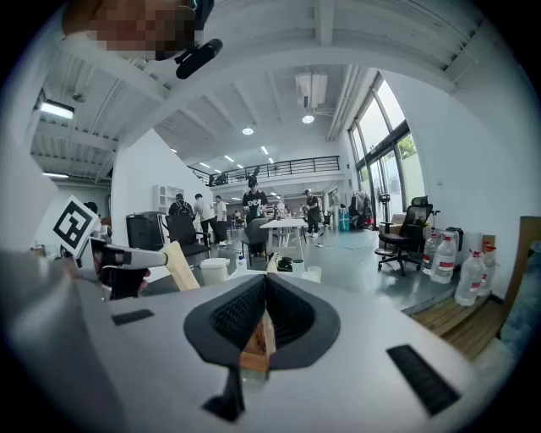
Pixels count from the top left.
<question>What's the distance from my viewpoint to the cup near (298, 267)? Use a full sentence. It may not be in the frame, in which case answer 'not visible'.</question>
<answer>The estimated depth of the cup near (298, 267) from the camera is 0.73 m.</answer>
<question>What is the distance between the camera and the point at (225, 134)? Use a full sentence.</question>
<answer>The z-distance from the camera to the point at (225, 134) is 6.30 m.</answer>
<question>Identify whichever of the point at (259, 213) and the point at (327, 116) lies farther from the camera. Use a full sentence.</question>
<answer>Between the point at (259, 213) and the point at (327, 116), the more distant from the lens is the point at (327, 116).</answer>
